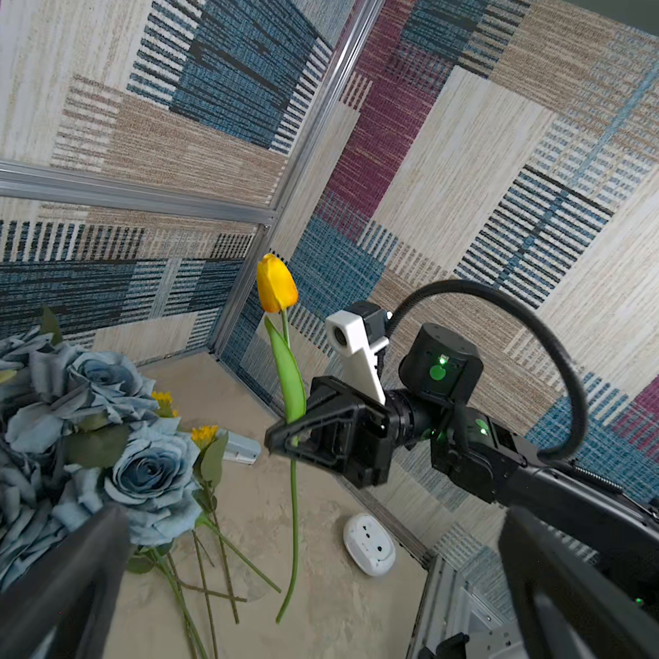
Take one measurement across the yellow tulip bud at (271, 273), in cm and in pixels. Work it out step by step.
True span ≈ 4.2 cm
Endpoints: (265, 255), (283, 308)
Span in the image = √((283 − 265)² + (308 − 255)²) = 56 px
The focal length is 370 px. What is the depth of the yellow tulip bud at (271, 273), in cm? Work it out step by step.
Distance = focal length × true span ÷ span in the image = 370 × 4.2 ÷ 56 = 27.8 cm
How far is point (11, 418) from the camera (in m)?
0.23
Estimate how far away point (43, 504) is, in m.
0.23
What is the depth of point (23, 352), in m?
0.27
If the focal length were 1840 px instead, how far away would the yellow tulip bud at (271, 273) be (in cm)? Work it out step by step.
Distance = focal length × true span ÷ span in the image = 1840 × 4.2 ÷ 56 = 138.0 cm
